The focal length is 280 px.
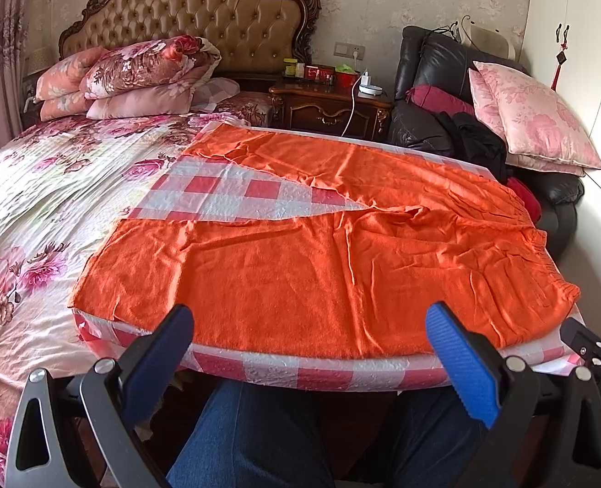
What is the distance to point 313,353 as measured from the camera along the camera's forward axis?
0.915 feet

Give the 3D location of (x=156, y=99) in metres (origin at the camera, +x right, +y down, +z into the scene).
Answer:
(-0.678, -0.656, 1.062)

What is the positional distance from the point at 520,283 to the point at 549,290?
0.241 feet

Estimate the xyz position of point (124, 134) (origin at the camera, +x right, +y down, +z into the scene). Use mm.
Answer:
(-761, -455, 970)

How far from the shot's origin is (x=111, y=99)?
3.422ft

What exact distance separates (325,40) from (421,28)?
0.57 m

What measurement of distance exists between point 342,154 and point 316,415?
1.738 ft

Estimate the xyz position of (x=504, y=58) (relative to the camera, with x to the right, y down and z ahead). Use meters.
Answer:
(1.081, -0.973, 0.951)

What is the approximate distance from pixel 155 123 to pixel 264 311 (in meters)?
1.14

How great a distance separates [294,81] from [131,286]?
1.30 meters

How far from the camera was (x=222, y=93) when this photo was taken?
4.362 feet

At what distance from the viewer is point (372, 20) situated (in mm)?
1199

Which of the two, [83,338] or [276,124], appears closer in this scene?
[83,338]

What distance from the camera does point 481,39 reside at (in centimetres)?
95.0

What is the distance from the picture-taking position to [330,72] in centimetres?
126.9

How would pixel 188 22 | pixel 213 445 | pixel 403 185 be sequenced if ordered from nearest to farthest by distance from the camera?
pixel 213 445 < pixel 403 185 < pixel 188 22

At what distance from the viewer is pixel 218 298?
12.65 inches

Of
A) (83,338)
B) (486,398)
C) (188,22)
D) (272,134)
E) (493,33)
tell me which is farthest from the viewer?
(188,22)

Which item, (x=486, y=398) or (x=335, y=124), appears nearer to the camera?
(x=486, y=398)

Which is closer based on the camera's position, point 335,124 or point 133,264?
point 133,264

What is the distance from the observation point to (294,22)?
121.0cm

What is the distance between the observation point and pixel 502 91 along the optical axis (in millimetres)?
788

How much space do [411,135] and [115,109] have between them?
1363mm
